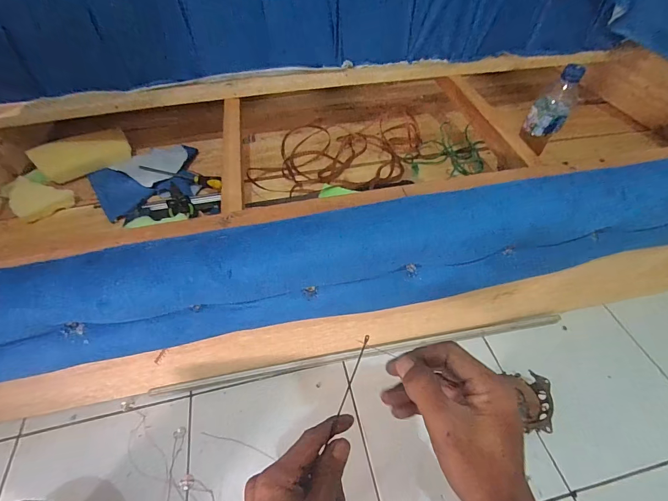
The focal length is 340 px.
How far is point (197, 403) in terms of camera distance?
0.638 metres

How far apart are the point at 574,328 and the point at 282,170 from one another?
700 mm

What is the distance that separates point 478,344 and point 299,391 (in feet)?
1.218

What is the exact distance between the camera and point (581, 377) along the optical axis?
2.233ft

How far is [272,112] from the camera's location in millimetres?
899

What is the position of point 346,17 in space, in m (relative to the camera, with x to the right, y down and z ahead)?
(0.026, -0.469, 0.692)

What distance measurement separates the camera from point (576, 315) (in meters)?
0.709

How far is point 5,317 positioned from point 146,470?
336 mm

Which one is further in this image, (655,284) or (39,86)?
(655,284)

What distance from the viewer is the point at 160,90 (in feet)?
2.285

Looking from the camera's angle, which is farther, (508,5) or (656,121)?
(656,121)

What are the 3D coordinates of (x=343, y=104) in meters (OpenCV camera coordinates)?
(0.027, -0.403, 0.950)

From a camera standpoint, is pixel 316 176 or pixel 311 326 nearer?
pixel 311 326

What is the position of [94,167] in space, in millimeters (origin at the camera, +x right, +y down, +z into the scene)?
(-528, -183, 759)

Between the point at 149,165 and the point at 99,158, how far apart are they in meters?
0.107

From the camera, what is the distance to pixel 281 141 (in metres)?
0.844

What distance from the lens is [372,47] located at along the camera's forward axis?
74.0 cm

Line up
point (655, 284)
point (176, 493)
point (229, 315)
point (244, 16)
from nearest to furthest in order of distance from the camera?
point (229, 315), point (176, 493), point (244, 16), point (655, 284)

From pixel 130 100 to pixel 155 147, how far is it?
145 millimetres

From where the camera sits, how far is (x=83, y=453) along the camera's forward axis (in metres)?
0.585

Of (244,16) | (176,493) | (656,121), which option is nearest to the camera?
(176,493)

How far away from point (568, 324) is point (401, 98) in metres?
0.707

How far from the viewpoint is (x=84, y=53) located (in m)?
0.645
